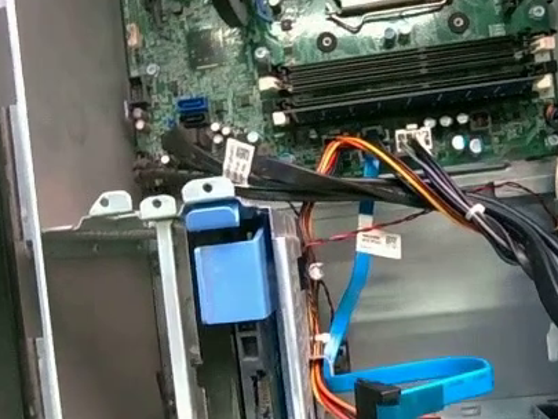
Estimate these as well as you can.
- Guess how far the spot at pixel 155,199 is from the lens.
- 18.4 centimeters
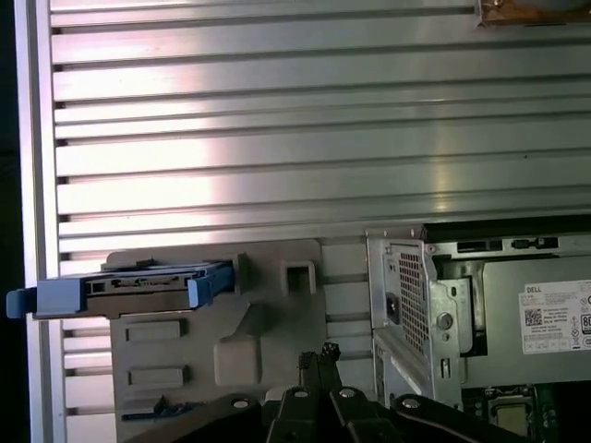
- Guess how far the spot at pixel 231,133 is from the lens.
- 38.0 centimeters
